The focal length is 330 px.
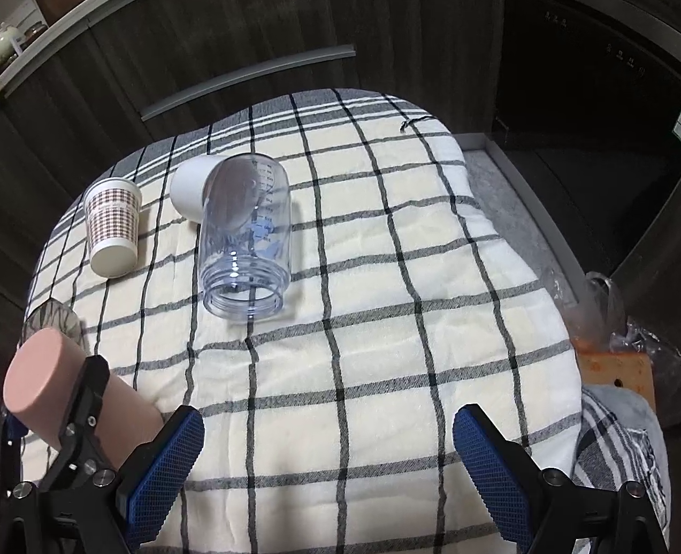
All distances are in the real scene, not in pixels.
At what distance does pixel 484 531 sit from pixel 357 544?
0.078 metres

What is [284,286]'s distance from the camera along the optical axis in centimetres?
22.2

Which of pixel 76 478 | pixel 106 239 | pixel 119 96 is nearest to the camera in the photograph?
pixel 76 478

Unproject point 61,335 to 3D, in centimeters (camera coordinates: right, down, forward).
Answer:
(-15.4, 2.6, 13.1)

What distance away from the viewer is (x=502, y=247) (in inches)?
9.72

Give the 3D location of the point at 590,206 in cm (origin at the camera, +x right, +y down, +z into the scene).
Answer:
(55.2, -17.6, 56.6)

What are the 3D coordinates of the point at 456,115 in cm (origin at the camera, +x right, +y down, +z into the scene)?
(36.4, -51.8, 90.7)

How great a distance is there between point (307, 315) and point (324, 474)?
112 mm

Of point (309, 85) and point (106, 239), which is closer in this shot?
point (106, 239)

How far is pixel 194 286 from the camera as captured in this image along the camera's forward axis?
269 millimetres

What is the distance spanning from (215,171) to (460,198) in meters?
0.213

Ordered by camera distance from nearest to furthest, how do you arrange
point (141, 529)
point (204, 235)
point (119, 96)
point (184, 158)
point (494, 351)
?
point (141, 529)
point (494, 351)
point (204, 235)
point (184, 158)
point (119, 96)

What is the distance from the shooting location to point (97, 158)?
764mm

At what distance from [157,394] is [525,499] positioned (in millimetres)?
250

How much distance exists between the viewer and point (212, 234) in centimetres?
21.5

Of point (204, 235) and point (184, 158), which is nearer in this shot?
point (204, 235)

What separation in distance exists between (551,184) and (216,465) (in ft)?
2.925

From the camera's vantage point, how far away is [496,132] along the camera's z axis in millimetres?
895

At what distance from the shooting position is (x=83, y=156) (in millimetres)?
735

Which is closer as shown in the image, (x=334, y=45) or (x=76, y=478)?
(x=76, y=478)

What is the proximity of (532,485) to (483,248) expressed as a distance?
0.213 metres

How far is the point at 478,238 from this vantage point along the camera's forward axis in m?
0.253

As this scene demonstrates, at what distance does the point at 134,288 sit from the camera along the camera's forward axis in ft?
0.921
